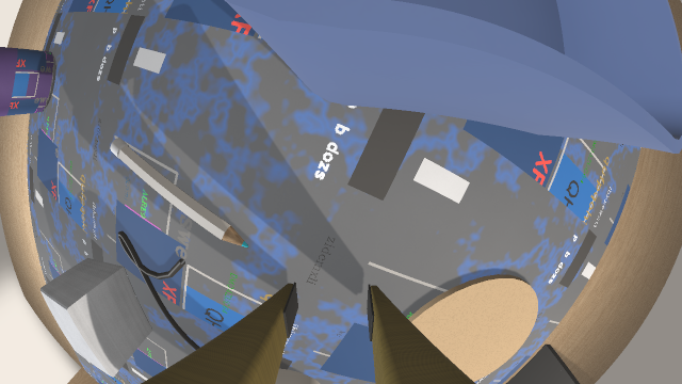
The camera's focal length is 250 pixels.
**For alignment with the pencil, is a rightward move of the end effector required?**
no

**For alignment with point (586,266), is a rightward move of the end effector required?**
yes

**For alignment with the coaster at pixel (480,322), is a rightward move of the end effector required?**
yes

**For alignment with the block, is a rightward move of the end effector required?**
no

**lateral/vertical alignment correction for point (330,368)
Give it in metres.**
0.002 left, 0.063 down

